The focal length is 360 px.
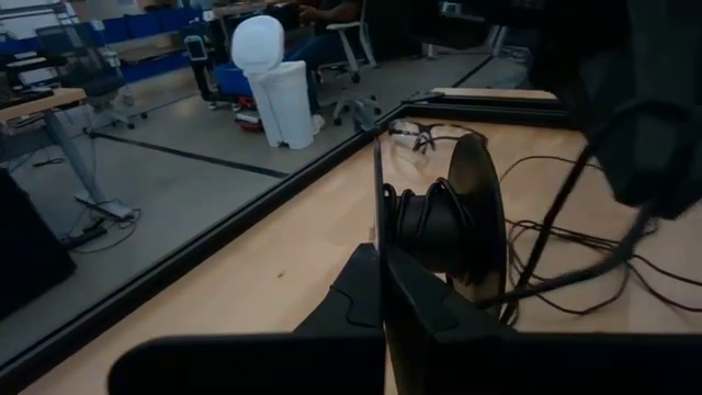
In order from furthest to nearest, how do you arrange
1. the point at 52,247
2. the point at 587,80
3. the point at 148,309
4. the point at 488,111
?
the point at 52,247 > the point at 488,111 > the point at 148,309 > the point at 587,80

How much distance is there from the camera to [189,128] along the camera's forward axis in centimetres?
351.4

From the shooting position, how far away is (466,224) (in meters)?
0.137

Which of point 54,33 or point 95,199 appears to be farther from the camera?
point 54,33

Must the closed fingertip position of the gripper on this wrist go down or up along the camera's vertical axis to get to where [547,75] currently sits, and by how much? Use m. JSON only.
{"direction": "up", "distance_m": 0.064}

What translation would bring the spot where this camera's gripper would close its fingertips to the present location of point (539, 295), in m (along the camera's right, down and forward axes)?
(0.126, 0.051, 0.150)

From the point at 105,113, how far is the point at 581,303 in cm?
468.1

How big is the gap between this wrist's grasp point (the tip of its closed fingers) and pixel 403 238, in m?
0.029

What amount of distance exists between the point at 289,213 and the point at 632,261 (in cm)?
32.5

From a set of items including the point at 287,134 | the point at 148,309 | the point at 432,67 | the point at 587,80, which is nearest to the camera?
the point at 587,80

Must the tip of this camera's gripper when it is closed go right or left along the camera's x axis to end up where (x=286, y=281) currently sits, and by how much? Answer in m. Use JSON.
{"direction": "left", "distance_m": 0.069}

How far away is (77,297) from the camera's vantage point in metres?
1.521

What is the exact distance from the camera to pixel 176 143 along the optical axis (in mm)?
3195

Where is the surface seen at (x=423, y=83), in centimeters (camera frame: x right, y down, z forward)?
(68.7, -113.4, 344.6)

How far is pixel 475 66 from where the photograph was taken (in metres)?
3.716

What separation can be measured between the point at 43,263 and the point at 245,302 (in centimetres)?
181.8

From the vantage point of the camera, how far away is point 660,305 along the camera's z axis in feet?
0.785

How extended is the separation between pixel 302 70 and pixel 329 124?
62.5 cm

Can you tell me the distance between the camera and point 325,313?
65 mm

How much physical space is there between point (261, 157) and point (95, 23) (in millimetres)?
3685

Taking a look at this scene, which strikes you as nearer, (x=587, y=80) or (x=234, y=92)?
(x=587, y=80)

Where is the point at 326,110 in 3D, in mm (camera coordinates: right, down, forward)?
(-247, -831, 3269)

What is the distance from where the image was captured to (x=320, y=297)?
29.1 centimetres

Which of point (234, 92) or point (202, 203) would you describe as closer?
point (202, 203)

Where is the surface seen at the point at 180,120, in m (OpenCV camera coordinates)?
(-1.877, -0.874, 3.840)

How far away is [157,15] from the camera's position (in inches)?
189.21

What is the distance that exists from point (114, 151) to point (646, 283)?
3852mm
